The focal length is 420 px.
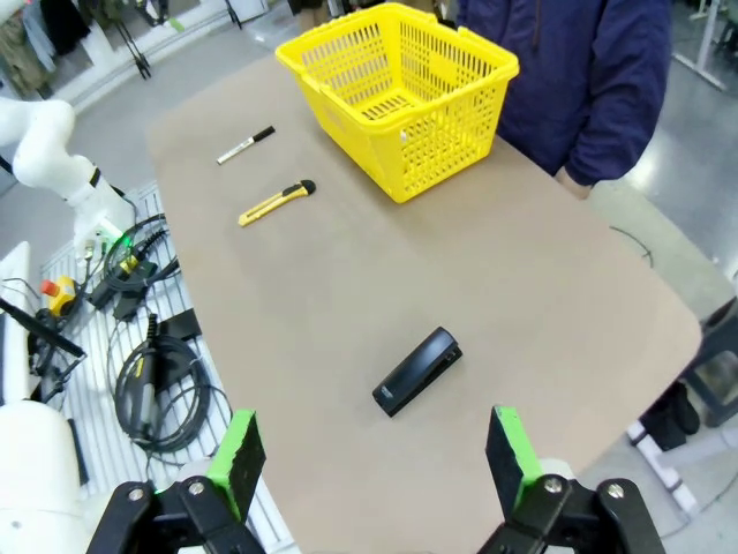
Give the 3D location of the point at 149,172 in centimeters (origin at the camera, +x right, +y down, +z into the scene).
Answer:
(-142.5, -73.8, 238.5)

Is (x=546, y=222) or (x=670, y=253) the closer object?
(x=546, y=222)

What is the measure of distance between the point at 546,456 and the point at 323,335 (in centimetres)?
32.3

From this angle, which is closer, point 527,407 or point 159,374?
point 527,407

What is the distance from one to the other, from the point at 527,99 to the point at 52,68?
4.326 m

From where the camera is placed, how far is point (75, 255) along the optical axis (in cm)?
97.5

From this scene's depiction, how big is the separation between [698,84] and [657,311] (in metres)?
2.823

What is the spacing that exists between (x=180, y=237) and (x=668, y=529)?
5.318 feet

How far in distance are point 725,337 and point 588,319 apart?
2.983 ft

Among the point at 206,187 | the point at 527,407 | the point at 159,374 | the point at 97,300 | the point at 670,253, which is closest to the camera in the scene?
the point at 527,407

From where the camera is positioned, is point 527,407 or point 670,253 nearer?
point 527,407

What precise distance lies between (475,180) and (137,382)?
27.51 inches

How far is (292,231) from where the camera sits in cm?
66.4

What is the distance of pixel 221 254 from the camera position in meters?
0.669

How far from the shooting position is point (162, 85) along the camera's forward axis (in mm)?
3053

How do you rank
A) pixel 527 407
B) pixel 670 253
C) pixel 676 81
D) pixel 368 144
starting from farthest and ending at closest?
pixel 676 81 > pixel 670 253 > pixel 368 144 > pixel 527 407

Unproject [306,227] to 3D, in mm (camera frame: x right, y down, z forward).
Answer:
(-102, -94, 663)

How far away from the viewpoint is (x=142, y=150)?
255.4 cm

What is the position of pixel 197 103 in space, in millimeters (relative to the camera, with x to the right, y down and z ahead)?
(-456, -486, 974)

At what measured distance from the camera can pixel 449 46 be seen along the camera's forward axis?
0.603 metres

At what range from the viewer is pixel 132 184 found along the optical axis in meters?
2.376

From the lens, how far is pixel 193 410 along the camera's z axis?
67.8 centimetres

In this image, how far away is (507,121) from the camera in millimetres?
785
